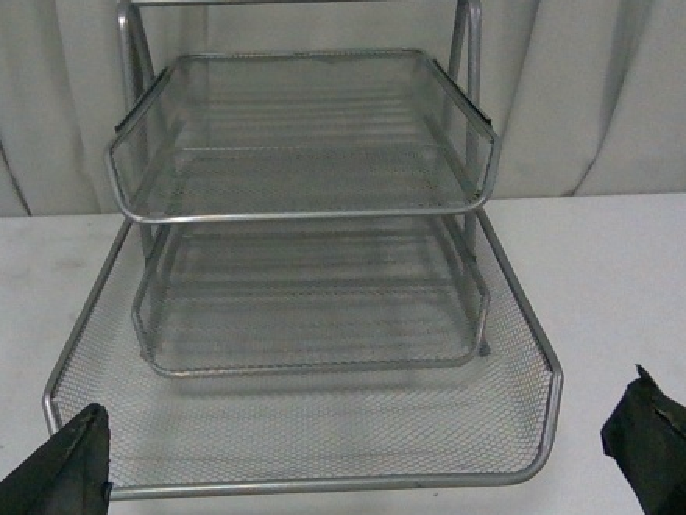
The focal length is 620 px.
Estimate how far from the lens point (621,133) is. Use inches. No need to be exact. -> 29 inches
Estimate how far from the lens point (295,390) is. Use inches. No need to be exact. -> 19 inches
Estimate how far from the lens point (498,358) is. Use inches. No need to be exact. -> 15 inches
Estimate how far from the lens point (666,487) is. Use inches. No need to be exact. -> 4 inches
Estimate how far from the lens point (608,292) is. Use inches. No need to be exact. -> 25 inches
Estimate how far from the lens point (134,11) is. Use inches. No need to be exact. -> 22 inches
